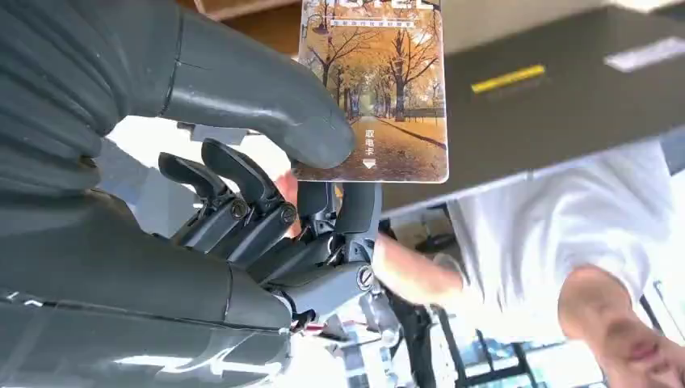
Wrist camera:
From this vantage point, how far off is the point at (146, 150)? 482 mm
